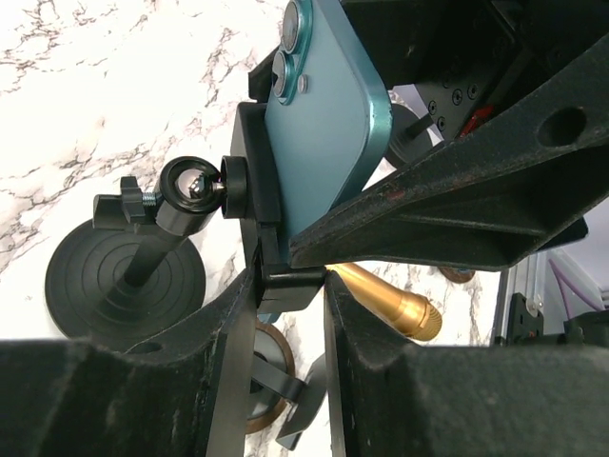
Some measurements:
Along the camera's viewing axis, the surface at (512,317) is 54.3 cm out.
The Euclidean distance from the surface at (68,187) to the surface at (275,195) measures 23.1 cm.
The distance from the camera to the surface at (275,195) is 14.2 cm.
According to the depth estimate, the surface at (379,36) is 14.7 cm from the camera.
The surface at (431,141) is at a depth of 56.9 cm.
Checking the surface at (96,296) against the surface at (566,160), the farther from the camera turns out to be the surface at (96,296).
